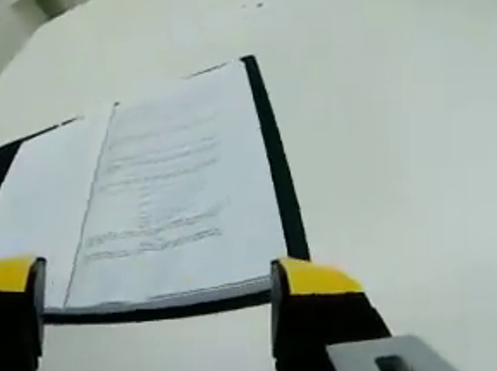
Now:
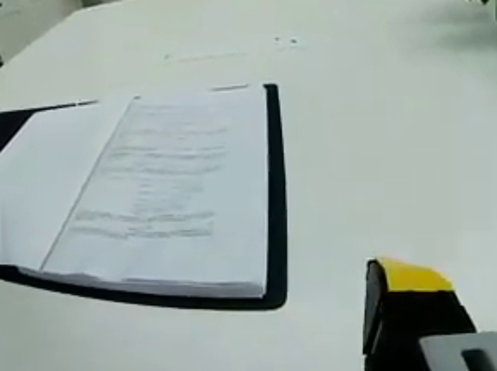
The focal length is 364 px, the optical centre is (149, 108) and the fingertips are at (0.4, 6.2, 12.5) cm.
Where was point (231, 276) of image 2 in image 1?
[253, 271]
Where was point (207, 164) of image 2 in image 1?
[202, 157]
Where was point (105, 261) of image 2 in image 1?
[126, 284]
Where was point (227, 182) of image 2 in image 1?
[227, 171]
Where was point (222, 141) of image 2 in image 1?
[213, 129]
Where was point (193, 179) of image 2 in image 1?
[192, 177]
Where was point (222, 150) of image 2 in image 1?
[215, 139]
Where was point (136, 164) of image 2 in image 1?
[132, 174]
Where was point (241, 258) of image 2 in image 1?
[259, 248]
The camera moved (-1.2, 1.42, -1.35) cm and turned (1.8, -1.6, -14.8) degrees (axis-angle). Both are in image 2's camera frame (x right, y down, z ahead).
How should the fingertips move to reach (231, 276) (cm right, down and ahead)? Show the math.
Match in image 1: (253, 271)
Lens distortion: large, but it has little effect on this depth
Corrected for the turn = (253, 271) rotated by (-1.8, 1.6, 14.8) degrees = (218, 309)
Parallax in y = 309 - 276 = 33 px
Pixels from centre = 309 - 108 = 201 px
Depth = (focal length * move down - pixels from centre * move ahead) / parallax = (364 * 1.42 - 201 * (-1.35)) / 33 = (516.88 - (-271.35)) / 33 = 788.23 / 33 = 23.9 cm
Right of the camera ~ 5.9 cm
Down from the camera ~ 12.2 cm
Offset = (right, down, depth) - fingertips = (5.9, 12.2, 23.9) - (0.4, 6.2, 12.5) = (5.5, 6.0, 11.4) cm
Between the fingers? no
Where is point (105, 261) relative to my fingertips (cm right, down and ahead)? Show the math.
Match in image 1: (126, 284)
Lens distortion: too large to triangulate
Depth ~ 27.5 cm
Right of the camera ~ -3.6 cm
Down from the camera ~ 12.4 cm
Offset = (right, down, depth) - fingertips = (-3.6, 12.4, 27.5) - (0.4, 6.2, 12.5) = (-4.0, 6.2, 15.0) cm
Between the fingers? no
